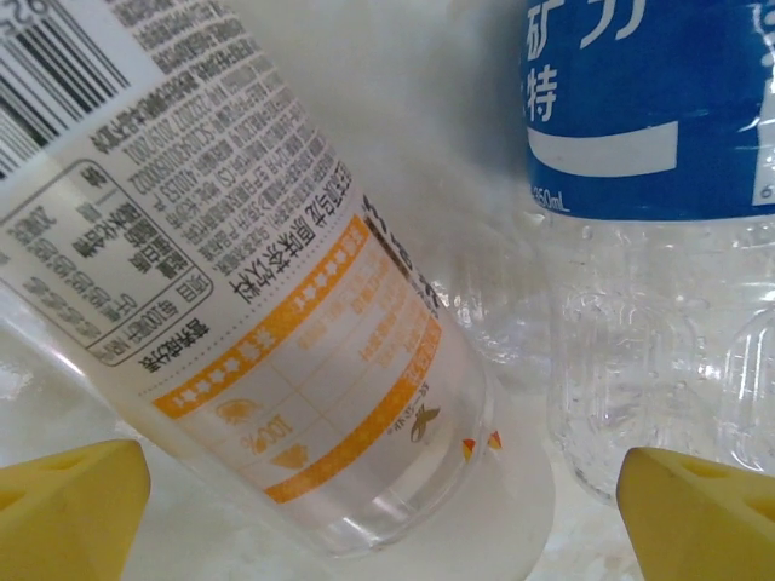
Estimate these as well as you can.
> How much should the claw move across and up or down to aim at the barcode label near (x=57, y=73)?
3.4 cm left; 7.1 cm up
> how far left-right is the dark blue label near (x=649, y=97) relative to the hand
4.3 cm right
> depth of the barcode label near (x=57, y=73)
4.8 cm
> wrist camera vertical offset from the gripper's centerline to the dark blue label near (x=649, y=97)
6.7 cm up
> Give me the depth of the dark blue label near (x=649, y=97).
7.6 cm
